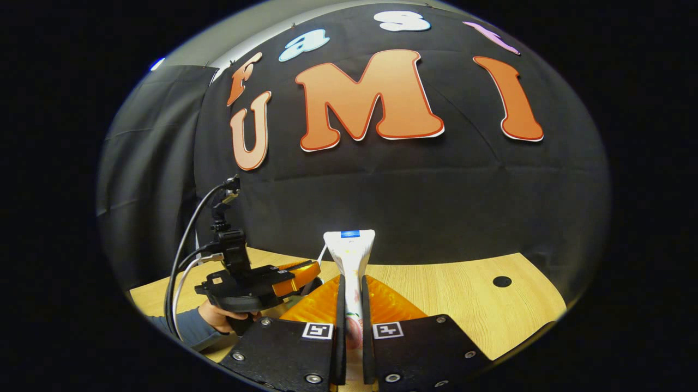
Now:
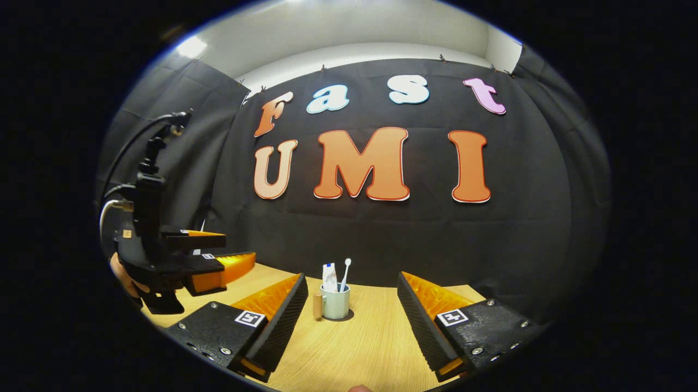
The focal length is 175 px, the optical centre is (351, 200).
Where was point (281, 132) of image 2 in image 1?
[253, 91]
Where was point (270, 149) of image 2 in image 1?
[243, 111]
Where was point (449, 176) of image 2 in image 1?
[491, 105]
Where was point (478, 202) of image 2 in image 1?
[533, 141]
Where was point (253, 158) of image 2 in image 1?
[229, 129]
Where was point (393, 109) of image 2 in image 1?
[389, 36]
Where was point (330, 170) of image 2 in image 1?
[317, 112]
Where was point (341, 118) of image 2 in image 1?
[322, 55]
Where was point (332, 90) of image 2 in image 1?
[307, 36]
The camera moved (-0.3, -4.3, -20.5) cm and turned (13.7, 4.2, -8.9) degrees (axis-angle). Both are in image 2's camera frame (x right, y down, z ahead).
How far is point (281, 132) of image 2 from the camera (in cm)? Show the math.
In image 1: (253, 91)
Lens distortion: too large to triangulate
Depth ≈ 75.2 cm
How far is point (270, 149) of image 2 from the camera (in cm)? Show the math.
In image 1: (243, 111)
Lens distortion: too large to triangulate
Depth ≈ 76.0 cm
